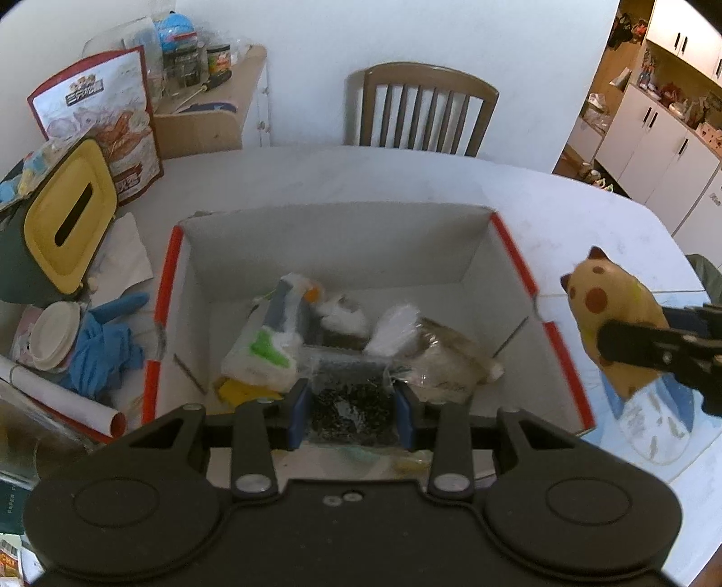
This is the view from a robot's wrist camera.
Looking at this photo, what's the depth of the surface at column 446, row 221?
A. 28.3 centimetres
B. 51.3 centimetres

A

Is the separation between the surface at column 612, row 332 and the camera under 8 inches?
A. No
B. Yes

B

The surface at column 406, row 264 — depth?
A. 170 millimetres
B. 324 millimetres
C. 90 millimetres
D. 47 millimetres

B

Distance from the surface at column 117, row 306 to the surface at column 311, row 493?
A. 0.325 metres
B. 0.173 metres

A

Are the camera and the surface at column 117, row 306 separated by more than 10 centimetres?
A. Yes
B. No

A

